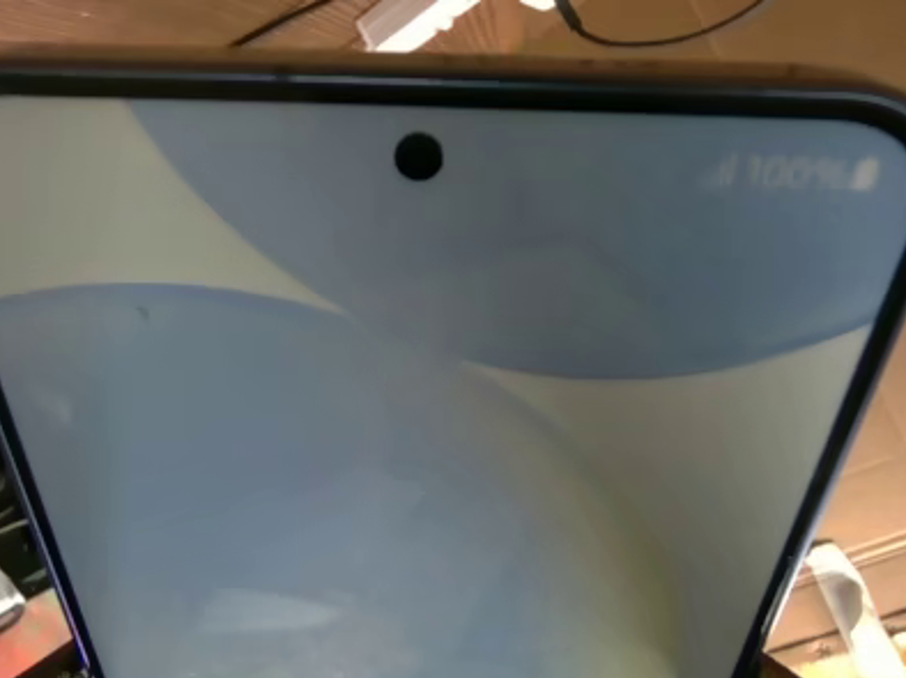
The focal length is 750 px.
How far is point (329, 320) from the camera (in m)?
0.061
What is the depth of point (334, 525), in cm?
7.3
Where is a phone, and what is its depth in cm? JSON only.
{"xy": [428, 325], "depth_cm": 6.2}
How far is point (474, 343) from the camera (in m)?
0.062
